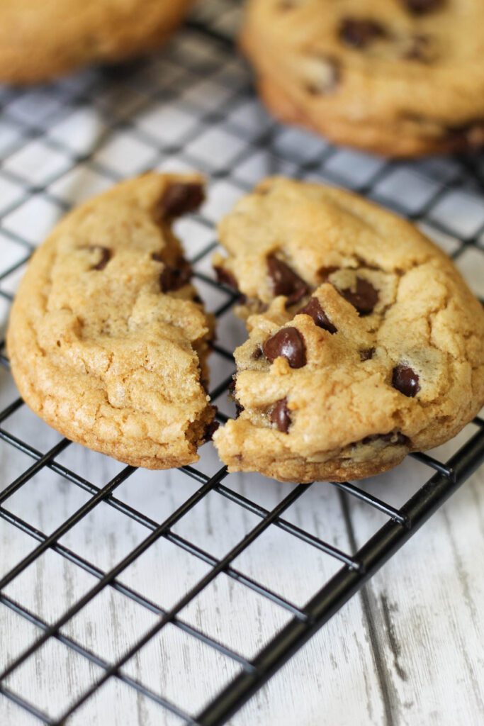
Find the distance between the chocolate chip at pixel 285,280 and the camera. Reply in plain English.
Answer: The camera is 302 millimetres from the chocolate chip at pixel 285,280.
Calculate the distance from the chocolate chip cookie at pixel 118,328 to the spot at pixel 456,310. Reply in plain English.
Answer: Roughly 76 millimetres in a straight line.
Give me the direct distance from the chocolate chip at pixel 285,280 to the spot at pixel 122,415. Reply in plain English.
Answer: Straight line: 52 millimetres.
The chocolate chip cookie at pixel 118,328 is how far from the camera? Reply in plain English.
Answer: Maybe 295 millimetres.
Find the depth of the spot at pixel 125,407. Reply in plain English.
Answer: About 280 millimetres from the camera.
